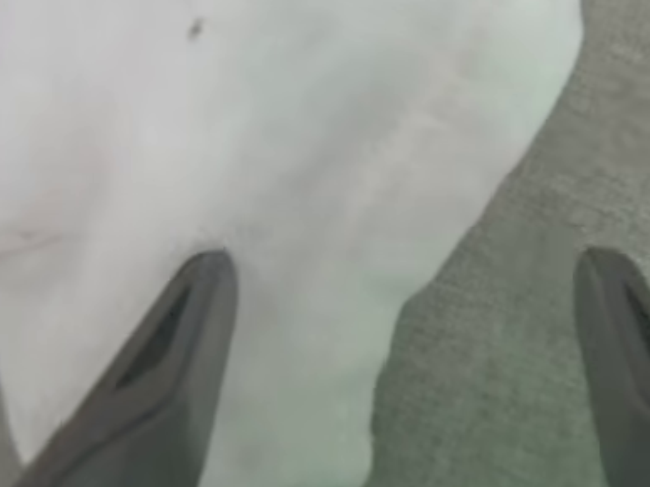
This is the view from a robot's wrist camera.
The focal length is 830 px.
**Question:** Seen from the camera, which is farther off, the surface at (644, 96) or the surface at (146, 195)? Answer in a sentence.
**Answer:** Of the surface at (644, 96) and the surface at (146, 195), the more distant from the viewpoint is the surface at (644, 96).

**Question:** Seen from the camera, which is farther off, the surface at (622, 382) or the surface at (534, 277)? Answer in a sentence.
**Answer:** Of the surface at (622, 382) and the surface at (534, 277), the more distant from the viewpoint is the surface at (534, 277).

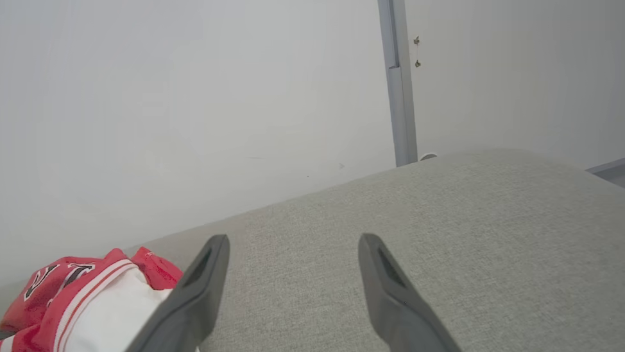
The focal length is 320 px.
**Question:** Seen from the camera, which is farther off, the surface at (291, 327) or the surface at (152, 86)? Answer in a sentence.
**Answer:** Of the surface at (291, 327) and the surface at (152, 86), the more distant from the viewpoint is the surface at (152, 86).

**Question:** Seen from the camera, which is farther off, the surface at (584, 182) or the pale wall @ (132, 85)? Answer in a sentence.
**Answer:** Of the surface at (584, 182) and the pale wall @ (132, 85), the more distant from the viewpoint is the pale wall @ (132, 85).

